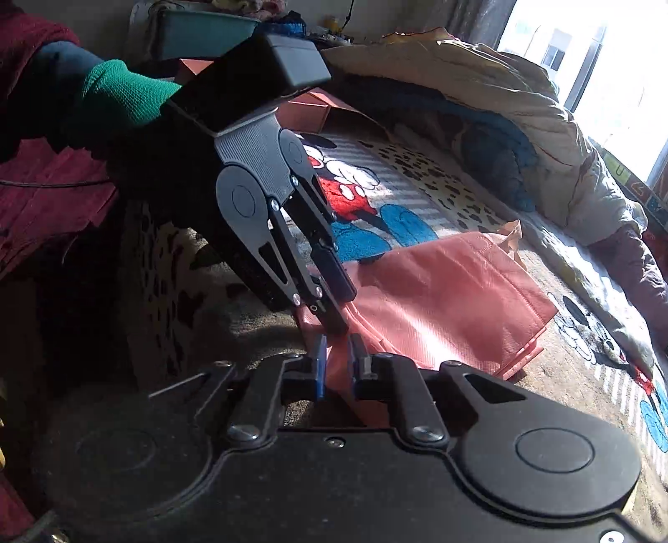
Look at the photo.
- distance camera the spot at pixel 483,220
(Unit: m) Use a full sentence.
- The z-distance from the camera to the spot at pixel 483,220 is 0.509 meters.
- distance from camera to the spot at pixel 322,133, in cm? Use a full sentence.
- The distance between the lens and the spot at pixel 322,133 is 55.8 centimeters.
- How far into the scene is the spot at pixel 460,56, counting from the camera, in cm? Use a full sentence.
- Seen from the camera, the spot at pixel 460,56 lies at a depth of 63.0 centimeters.
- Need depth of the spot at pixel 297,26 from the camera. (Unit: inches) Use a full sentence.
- The spot at pixel 297,26 lies at roughly 49.4 inches from the camera.
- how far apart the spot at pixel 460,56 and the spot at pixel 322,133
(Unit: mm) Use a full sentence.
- A straight line from the spot at pixel 460,56 to the spot at pixel 322,133 would be 469 millimeters long.
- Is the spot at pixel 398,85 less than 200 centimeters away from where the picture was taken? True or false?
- True.
